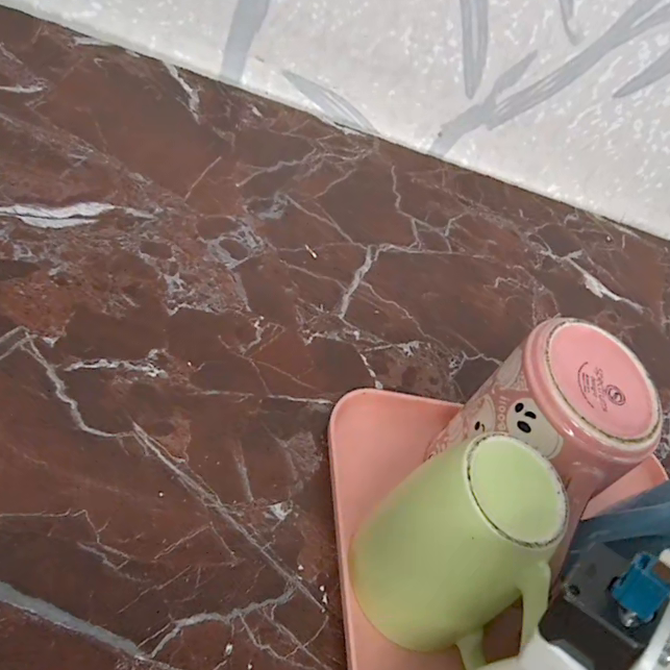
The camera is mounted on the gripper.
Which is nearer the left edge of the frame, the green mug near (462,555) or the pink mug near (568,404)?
the green mug

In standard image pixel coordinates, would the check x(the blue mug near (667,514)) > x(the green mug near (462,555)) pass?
yes

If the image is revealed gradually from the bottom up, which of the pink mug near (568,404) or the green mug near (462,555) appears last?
the pink mug

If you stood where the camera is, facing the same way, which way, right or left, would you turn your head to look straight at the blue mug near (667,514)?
right

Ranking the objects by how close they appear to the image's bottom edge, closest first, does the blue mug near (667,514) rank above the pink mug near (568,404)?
yes

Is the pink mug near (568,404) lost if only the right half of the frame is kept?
no

